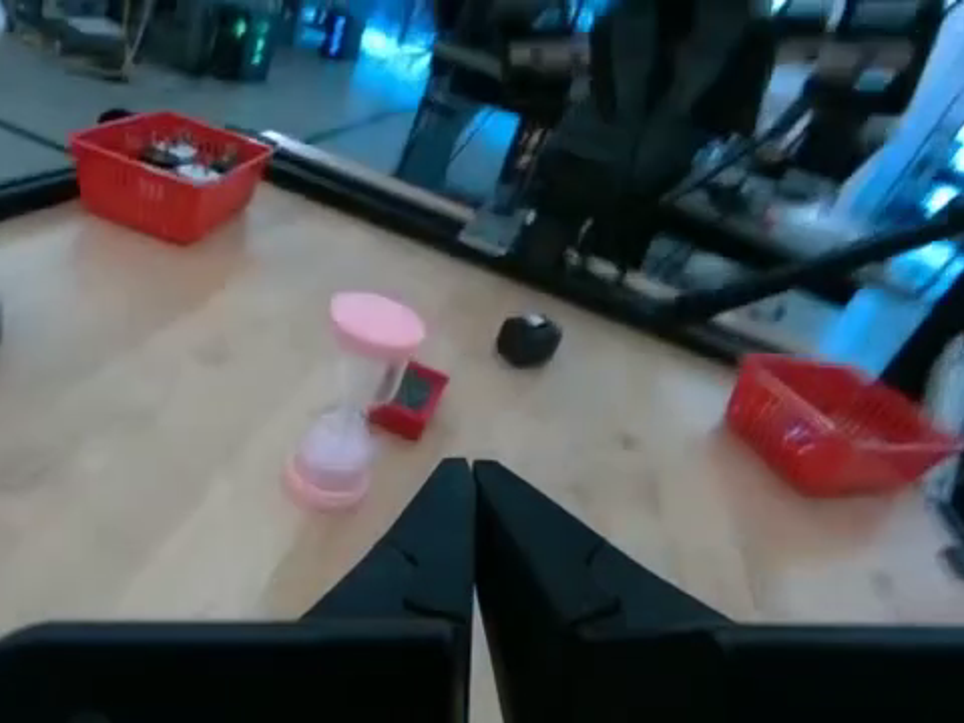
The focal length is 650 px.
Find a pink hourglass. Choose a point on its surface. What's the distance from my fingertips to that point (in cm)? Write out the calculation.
Where the fingertips would meet: at (467, 481), depth: about 11.0 cm
Pink hourglass: at (376, 324), depth: about 28.2 cm
Ahead = object depth - fingertip depth = 28.2 - 11.0 = 17.2 cm
Right of the fingertips: about -2.3 cm
Down from the fingertips: about -3.8 cm
Distance = sqrt(ahead^2 + right^2 + down^2) = sqrt(17.2^2 + (-2.3)^2 + (-3.8)^2) = 17.8 cm
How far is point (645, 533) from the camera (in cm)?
37.8
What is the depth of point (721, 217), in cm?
92.4
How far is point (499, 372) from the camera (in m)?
0.49
